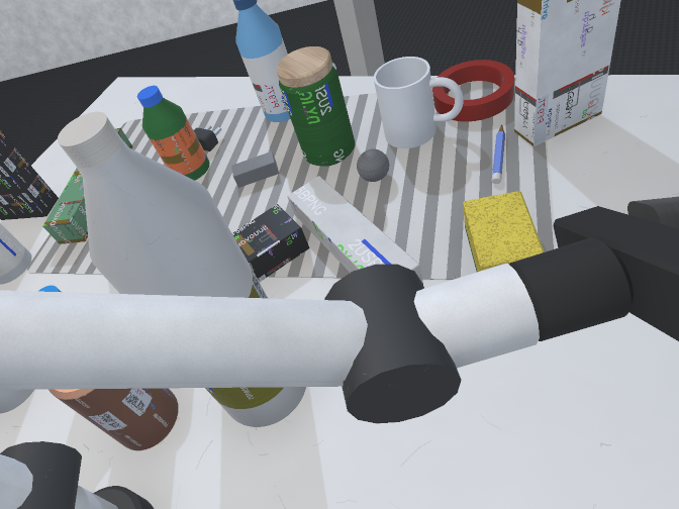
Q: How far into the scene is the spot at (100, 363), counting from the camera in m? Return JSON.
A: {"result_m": 0.216}
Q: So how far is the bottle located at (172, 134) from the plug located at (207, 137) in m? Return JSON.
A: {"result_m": 0.087}
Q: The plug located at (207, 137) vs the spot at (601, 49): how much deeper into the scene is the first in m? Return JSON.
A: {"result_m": 0.193}
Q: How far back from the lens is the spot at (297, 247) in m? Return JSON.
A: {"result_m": 0.601}
